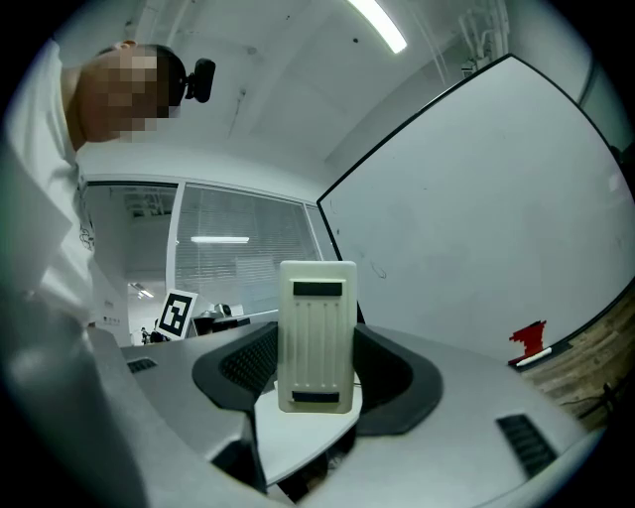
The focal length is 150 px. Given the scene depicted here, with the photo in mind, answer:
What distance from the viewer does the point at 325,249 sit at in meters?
1.666

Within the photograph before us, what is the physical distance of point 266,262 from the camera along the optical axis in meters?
1.179

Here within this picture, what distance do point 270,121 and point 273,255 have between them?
76.46 inches

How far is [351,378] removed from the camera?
76mm

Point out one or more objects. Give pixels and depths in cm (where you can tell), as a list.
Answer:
- large black-framed whiteboard (477, 217)
- cream rectangular plastic eraser (317, 317): 9.1 cm

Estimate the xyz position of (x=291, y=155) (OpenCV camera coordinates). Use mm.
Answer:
(-421, -1505, 2064)

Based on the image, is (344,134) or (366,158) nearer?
(366,158)

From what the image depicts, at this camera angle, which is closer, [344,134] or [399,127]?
[399,127]

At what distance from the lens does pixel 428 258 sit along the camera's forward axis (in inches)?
15.91

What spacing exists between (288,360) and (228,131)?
2336mm

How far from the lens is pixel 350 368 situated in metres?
0.080

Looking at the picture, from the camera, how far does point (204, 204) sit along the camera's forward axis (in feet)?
3.282

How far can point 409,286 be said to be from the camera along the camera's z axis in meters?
0.444

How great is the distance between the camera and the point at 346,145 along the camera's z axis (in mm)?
2444

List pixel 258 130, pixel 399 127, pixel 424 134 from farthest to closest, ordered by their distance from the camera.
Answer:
pixel 258 130 > pixel 399 127 > pixel 424 134

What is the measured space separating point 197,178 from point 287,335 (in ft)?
5.074

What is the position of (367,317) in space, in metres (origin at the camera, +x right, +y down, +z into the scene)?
(0.193, 0.254, 0.547)

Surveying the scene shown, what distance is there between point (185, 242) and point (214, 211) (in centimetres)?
34.5
